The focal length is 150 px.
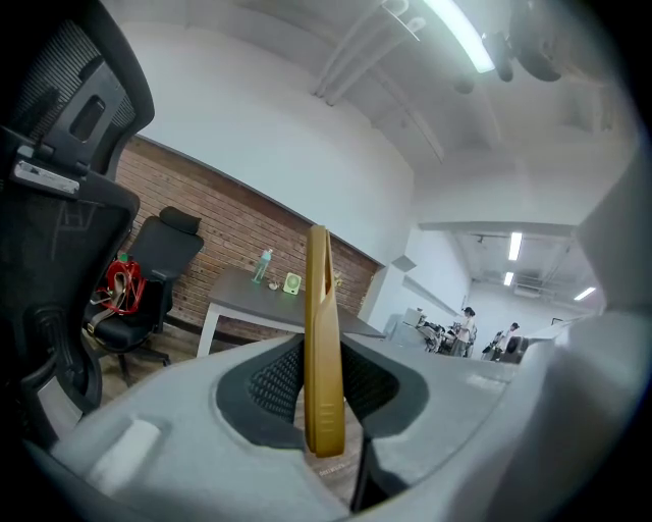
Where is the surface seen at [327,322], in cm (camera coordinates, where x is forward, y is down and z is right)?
(9.3, 4.0, 0.2)

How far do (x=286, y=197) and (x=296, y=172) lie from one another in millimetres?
260

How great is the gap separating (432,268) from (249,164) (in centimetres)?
346.0

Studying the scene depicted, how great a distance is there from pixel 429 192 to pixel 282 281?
2346 mm

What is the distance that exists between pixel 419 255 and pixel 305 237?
1.67 m

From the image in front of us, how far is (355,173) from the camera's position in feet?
5.24

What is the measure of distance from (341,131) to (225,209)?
1.50 m

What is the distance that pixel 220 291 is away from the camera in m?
0.63

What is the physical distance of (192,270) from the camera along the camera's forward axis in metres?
1.07

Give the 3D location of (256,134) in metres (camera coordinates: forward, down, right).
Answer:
(1.055, -1.089, -0.594)

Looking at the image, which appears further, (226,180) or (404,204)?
(404,204)

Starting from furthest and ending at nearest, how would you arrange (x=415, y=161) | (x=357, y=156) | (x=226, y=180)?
(x=415, y=161) > (x=357, y=156) > (x=226, y=180)

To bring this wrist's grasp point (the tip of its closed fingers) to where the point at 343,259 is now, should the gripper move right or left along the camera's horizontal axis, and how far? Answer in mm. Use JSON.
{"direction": "right", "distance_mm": 223}

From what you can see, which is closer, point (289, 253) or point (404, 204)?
point (289, 253)

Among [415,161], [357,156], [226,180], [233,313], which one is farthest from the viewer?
[415,161]

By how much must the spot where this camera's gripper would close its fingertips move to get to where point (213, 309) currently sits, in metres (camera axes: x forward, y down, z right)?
(0.438, 0.160, -0.475)

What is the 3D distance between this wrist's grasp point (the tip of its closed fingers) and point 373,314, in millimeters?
2042

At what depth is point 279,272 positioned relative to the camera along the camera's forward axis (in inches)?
57.71

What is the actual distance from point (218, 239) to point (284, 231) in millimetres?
603

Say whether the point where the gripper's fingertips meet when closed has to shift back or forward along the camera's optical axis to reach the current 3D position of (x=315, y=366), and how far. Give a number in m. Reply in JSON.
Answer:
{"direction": "back", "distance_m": 0.026}

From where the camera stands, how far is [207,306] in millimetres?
1159

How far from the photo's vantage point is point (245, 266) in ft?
4.26

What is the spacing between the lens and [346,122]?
1.47m

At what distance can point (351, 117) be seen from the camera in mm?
1492

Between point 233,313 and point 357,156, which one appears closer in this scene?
point 233,313

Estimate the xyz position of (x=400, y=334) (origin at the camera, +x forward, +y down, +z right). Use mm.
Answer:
(2208, 1243, 1245)

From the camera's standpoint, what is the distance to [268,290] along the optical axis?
1059 millimetres
